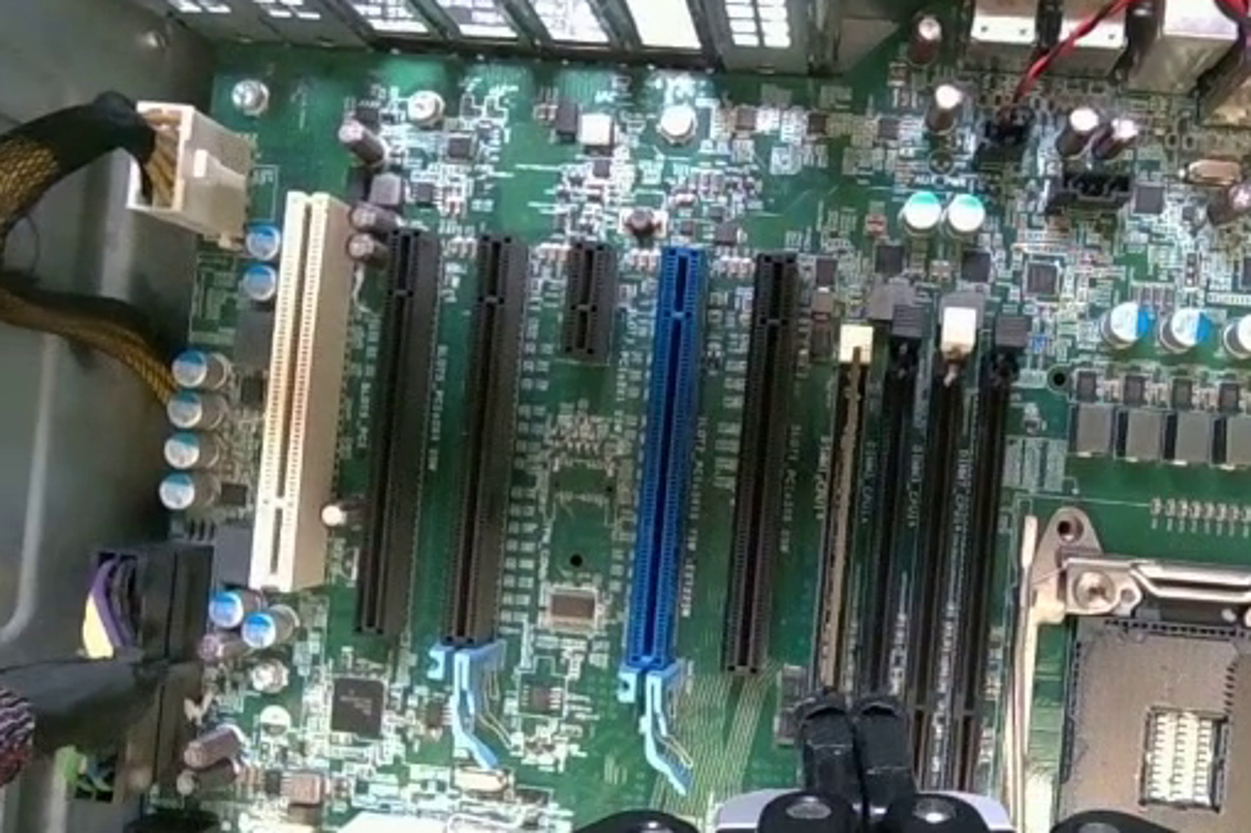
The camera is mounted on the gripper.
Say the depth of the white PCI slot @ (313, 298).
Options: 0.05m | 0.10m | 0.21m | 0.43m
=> 0.21m
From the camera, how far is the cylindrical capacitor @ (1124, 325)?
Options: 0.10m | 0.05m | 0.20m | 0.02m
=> 0.20m
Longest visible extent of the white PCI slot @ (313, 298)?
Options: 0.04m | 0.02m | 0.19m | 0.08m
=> 0.08m
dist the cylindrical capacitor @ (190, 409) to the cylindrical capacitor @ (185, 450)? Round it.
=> 0.01m
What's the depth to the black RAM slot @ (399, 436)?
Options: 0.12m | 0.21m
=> 0.21m
